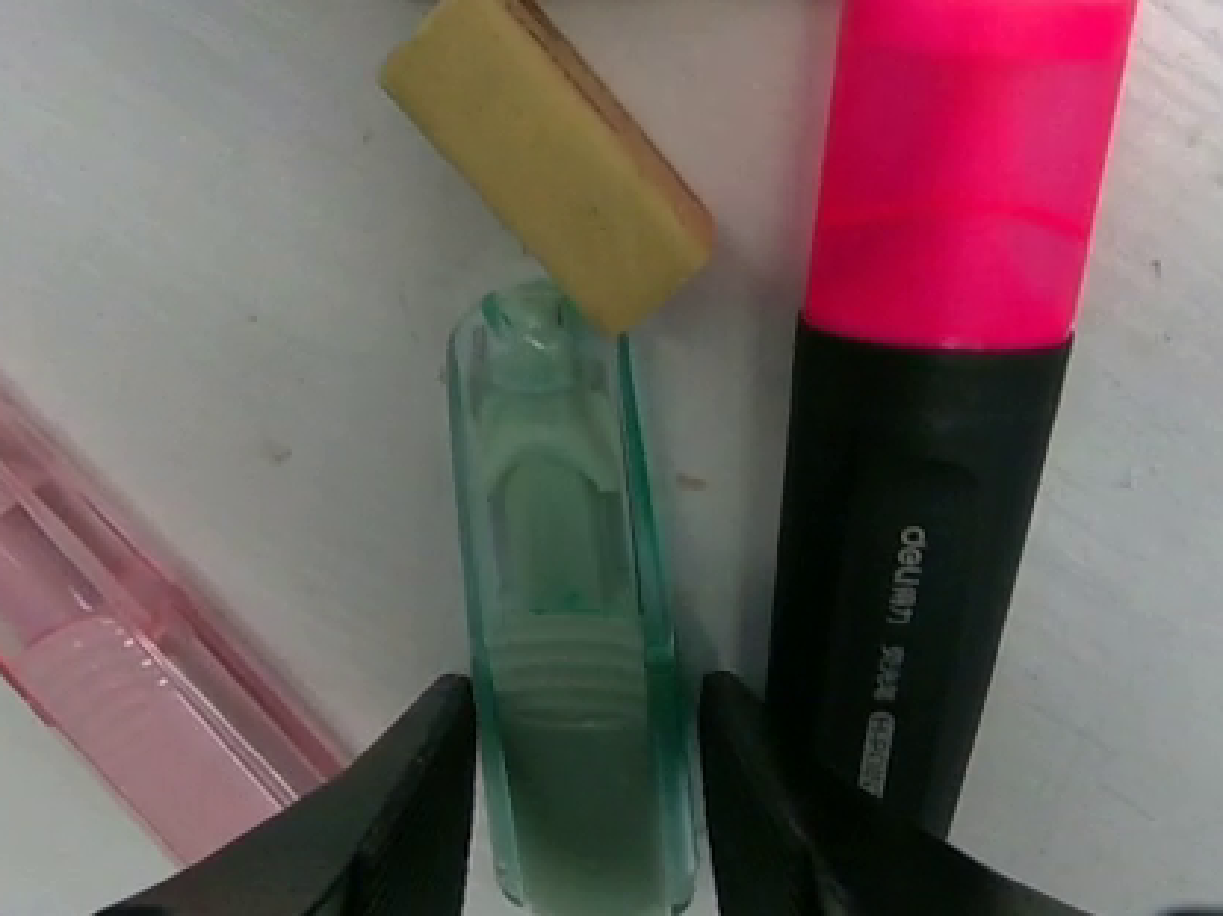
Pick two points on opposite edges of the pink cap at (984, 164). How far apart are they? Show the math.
Real size ≈ 2.5 cm
Edge pixels: (828, 144), (1101, 179)
Apparent size = √((1101 − 828)² + (179 − 144)²) = 275 px
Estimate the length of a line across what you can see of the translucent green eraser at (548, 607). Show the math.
Real size ≈ 2.4 cm
Edge pixels: (467, 616), (667, 595)
Apparent size = √((667 − 467)² + (616 − 595)²) = 201 px
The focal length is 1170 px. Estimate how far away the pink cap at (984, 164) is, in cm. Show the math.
Depth = focal length × real size ÷ apparent size = 1170 × 2.5 ÷ 275 = 10.6 cm
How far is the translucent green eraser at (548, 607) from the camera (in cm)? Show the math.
Depth = focal length × real size ÷ apparent size = 1170 × 2.4 ÷ 201 = 14.0 cm
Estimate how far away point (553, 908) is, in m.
0.152
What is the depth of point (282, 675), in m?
0.154
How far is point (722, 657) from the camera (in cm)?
14.5
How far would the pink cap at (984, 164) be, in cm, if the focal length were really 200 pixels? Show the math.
Depth = focal length × real size ÷ apparent size = 200 × 2.5 ÷ 275 = 1.8 cm
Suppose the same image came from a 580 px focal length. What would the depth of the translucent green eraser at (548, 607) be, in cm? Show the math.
Depth = focal length × real size ÷ apparent size = 580 × 2.4 ÷ 201 = 6.9 cm
